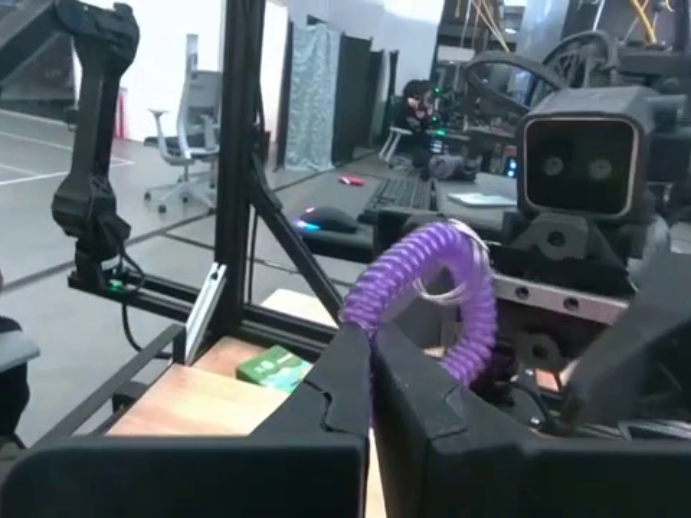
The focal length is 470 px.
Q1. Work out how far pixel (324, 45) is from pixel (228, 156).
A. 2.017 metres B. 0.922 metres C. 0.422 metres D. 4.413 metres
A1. D

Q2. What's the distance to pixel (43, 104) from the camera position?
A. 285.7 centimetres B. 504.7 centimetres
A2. B

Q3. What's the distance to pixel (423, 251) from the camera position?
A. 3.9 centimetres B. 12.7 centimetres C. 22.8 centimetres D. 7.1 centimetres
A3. B

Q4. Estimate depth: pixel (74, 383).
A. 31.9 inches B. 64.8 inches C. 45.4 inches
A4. B

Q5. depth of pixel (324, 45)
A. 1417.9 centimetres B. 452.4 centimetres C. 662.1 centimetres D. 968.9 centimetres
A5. B

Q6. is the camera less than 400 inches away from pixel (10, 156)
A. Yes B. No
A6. A

